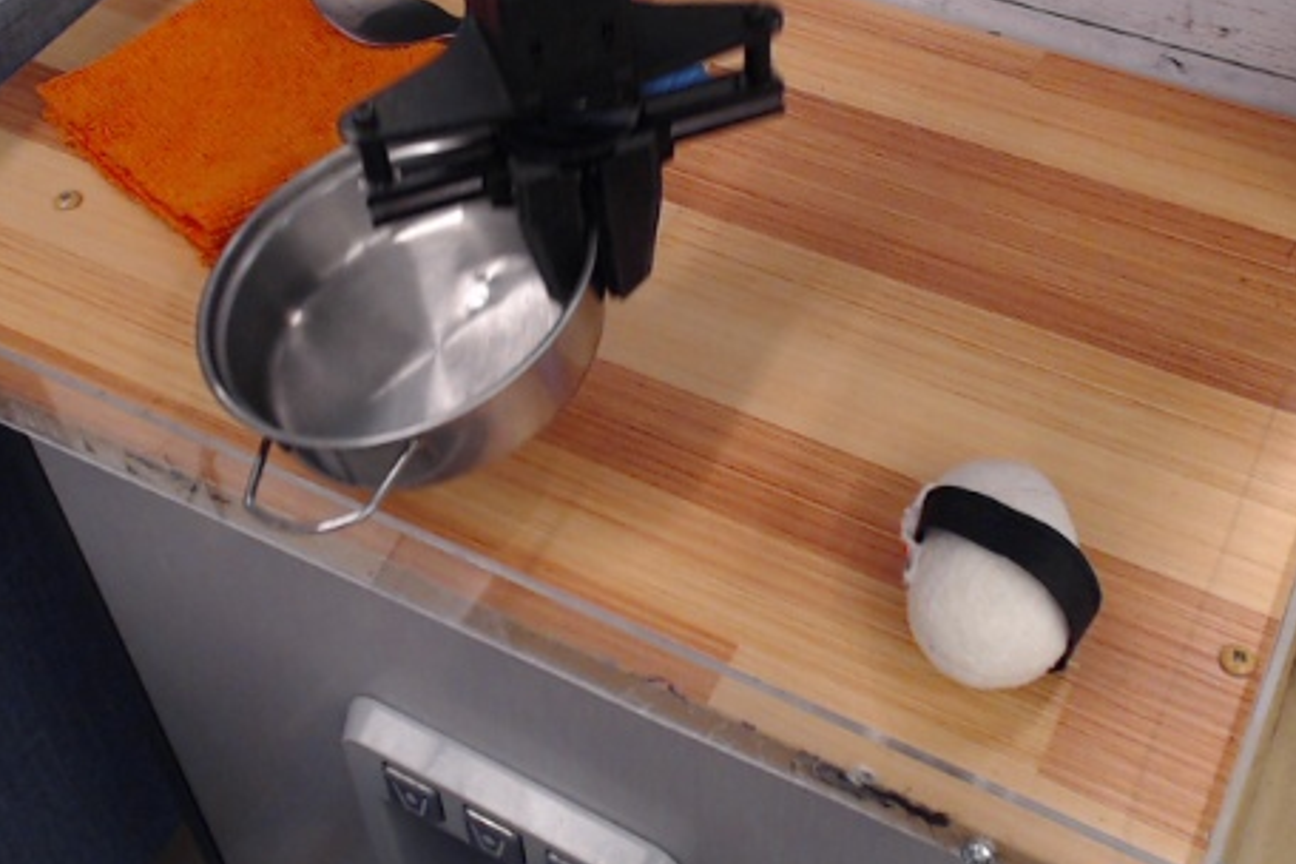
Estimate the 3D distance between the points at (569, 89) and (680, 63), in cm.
2.7
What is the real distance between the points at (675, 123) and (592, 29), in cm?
4.3
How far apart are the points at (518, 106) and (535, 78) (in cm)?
0.9
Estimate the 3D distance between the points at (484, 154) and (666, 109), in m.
0.04
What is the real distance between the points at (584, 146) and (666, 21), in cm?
3.4
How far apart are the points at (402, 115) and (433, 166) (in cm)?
1.9
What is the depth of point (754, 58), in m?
0.40
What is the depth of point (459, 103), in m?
0.38
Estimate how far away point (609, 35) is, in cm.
37.2
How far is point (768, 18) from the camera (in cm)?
39.5
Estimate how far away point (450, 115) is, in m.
0.38
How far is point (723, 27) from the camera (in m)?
0.39
